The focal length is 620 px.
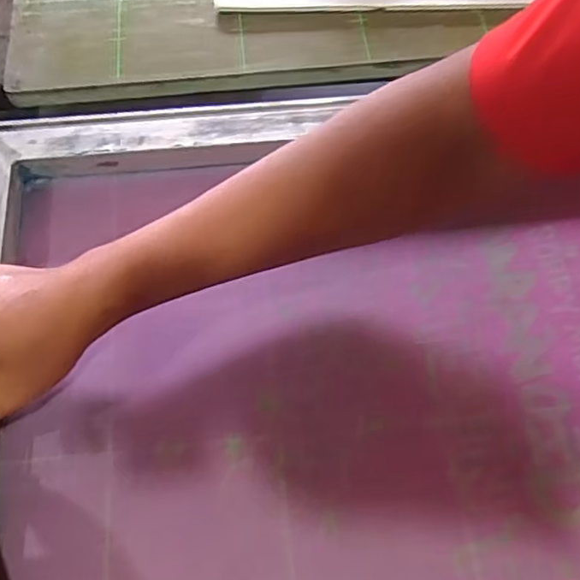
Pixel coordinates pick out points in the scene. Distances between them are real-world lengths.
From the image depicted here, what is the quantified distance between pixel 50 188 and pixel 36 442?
0.597 feet

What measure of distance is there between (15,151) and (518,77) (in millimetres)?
329

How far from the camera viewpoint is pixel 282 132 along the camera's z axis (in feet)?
1.42

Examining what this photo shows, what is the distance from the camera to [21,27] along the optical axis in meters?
0.50

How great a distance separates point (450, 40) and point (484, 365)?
274 millimetres

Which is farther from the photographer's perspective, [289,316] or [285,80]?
[285,80]

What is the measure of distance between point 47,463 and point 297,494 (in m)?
0.15

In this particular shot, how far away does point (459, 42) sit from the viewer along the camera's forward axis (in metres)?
0.50

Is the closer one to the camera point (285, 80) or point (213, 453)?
point (213, 453)

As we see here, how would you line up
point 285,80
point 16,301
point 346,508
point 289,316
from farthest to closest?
point 285,80 > point 289,316 > point 346,508 > point 16,301

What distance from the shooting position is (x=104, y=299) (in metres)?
0.34

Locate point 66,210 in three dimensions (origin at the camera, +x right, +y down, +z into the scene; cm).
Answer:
(-16.1, -5.8, 43.9)

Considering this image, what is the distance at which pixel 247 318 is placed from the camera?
405 mm

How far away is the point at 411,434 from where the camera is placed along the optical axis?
374mm

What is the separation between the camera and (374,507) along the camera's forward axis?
0.36 metres

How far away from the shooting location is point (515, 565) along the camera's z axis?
0.35 meters

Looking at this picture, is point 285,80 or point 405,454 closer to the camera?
point 405,454

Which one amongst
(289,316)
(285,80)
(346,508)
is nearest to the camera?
(346,508)

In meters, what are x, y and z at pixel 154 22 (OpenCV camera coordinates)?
(-0.114, -0.226, 0.510)

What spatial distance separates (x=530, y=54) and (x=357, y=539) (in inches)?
10.69

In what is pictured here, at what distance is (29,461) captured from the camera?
0.37 meters

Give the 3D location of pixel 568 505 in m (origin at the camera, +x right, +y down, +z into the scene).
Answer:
(0.160, 0.123, 0.361)

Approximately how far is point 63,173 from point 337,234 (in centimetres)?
22.1
